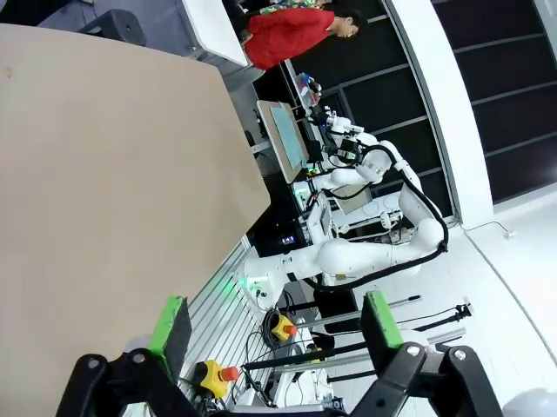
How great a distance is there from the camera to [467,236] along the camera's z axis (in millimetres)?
3387

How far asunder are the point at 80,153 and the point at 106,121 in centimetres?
10.4

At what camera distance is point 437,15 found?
9.846 ft

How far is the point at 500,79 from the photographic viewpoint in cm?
310.9

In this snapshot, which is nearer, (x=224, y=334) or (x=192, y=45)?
(x=224, y=334)

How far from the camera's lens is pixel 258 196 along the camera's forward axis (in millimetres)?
1141

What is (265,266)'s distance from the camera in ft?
3.71

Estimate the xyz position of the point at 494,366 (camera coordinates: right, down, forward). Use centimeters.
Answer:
(155.9, 110.1, 169.9)

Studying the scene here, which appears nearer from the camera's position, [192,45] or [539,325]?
[192,45]

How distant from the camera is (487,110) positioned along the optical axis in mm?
3306

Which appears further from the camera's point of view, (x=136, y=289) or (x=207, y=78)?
(x=207, y=78)

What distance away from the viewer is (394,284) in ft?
10.65

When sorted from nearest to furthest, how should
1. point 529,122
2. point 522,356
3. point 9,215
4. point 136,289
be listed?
point 9,215 → point 136,289 → point 522,356 → point 529,122

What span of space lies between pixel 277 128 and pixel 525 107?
3584 millimetres

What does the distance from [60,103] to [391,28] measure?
12.877 feet

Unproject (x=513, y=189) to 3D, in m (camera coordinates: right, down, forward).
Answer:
(3.321, -0.331, 3.572)

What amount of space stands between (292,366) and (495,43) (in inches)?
169.79

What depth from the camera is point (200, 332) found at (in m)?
0.82

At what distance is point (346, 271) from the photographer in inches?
40.07

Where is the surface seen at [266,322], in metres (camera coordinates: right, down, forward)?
(-0.043, 0.419, 1.160)

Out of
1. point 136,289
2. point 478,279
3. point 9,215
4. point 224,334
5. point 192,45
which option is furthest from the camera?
point 478,279

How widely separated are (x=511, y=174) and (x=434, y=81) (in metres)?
1.71

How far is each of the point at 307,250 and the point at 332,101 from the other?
3.11 meters
